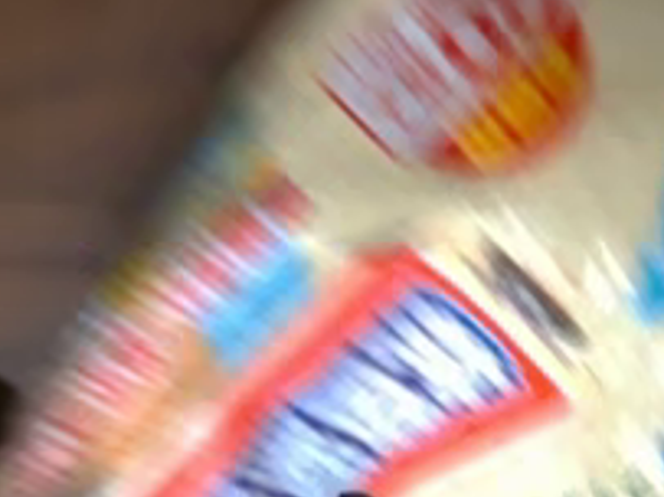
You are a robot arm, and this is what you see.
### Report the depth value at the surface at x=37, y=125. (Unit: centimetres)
Estimated at 20.4 cm.

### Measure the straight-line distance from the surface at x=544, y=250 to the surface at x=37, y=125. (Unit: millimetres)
approx 100 mm

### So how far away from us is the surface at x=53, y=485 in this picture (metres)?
Depth: 0.203 m.

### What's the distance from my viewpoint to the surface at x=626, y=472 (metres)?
It's 0.183 m away.

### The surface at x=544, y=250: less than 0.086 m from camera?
No.

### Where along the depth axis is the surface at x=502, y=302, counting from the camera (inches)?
Around 6.8 in.

